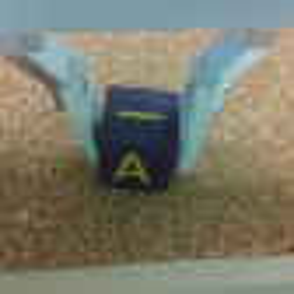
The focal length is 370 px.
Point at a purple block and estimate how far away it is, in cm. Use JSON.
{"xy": [138, 134], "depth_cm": 16.0}
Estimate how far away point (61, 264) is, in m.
0.15
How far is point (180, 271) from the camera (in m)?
0.18
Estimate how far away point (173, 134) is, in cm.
16.2
